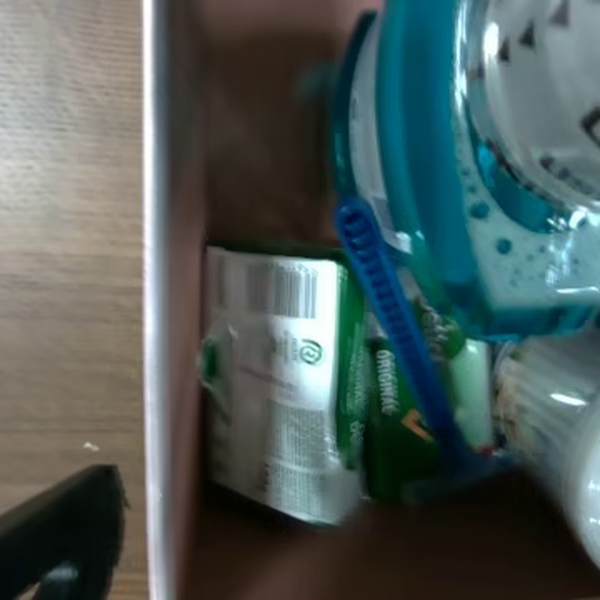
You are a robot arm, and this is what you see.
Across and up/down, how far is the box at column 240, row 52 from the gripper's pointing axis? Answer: 45 mm left / 67 mm up
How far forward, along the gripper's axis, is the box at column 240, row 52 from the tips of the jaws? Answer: 137 mm
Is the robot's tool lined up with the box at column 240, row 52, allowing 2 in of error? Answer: nope
